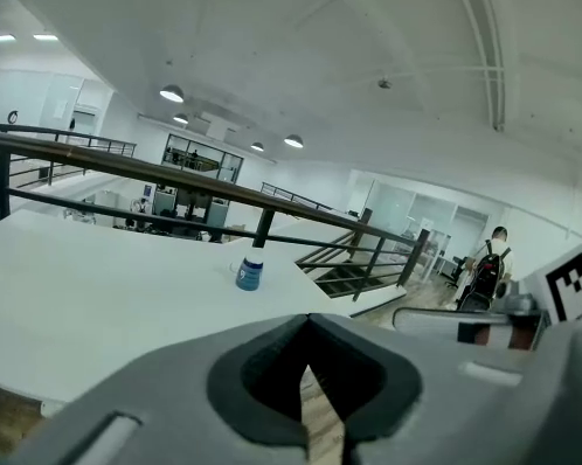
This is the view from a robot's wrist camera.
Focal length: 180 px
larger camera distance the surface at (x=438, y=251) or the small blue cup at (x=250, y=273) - The surface at (x=438, y=251).
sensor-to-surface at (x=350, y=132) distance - 391 centimetres.
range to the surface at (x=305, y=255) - 330 centimetres.
